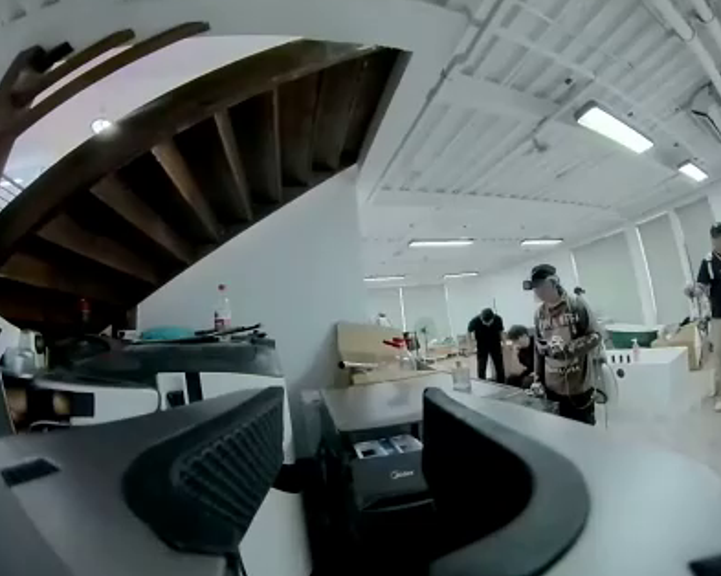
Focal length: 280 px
<question>Camera distance of pixel column 155, row 283, in feet? Digits only.</question>
<answer>5.5</answer>
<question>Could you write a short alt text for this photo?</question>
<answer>A wide-angle view from a gripper in a bright white workshop, with a dark wooden staircase overhead and several people in the background.</answer>
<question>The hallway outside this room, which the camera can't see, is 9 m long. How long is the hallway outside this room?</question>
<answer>9 m</answer>
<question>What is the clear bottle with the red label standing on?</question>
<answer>It is standing on a dark, cluttered surface beneath the staircase.</answer>
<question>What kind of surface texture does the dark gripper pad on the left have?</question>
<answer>It is covered in a ridged, grooved texture.</answer>
